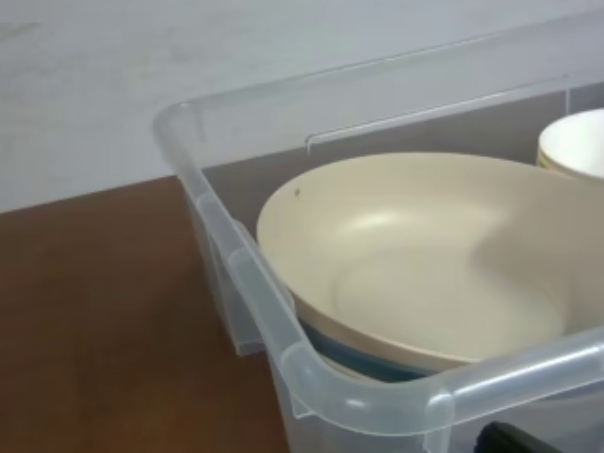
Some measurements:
Input: What's the camera depth reading for point (x=157, y=408), in inches? Digits only.
Output: 13
Input: Next: point (x=57, y=61) or point (x=321, y=425), which is closer to the camera?
Output: point (x=321, y=425)
Input: Please report the distance between the lens and point (x=584, y=91). Use inches. Digits only.
Output: 19
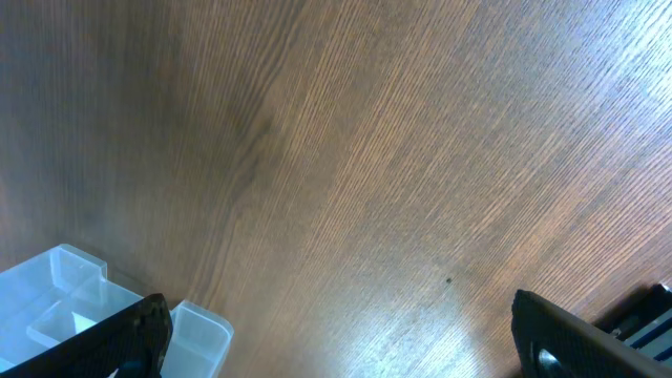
Input: What's the camera depth reading for point (x=186, y=197), in inches? Digits only.
Output: 13
Input: Next: point (x=24, y=287) or point (x=570, y=297), which is closer to the camera?
Output: point (x=570, y=297)
Input: Please report the distance between the lens and point (x=217, y=245). Use inches. Digits only.
Output: 14
